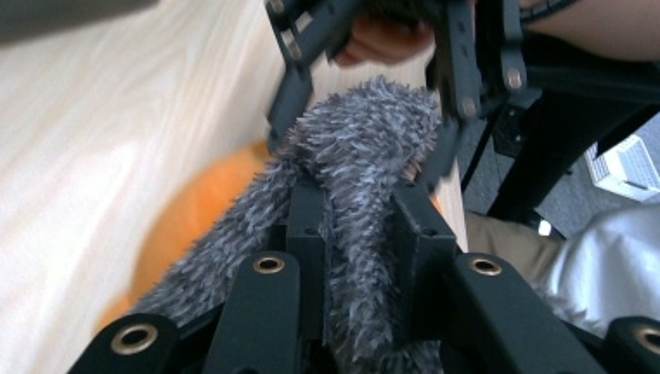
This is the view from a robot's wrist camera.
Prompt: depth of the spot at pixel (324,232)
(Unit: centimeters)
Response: About 8.2 cm

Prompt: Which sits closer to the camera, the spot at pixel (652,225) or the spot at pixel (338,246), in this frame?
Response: The spot at pixel (338,246)

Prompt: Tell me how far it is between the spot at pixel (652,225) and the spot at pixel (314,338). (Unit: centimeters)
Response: About 39.5 cm

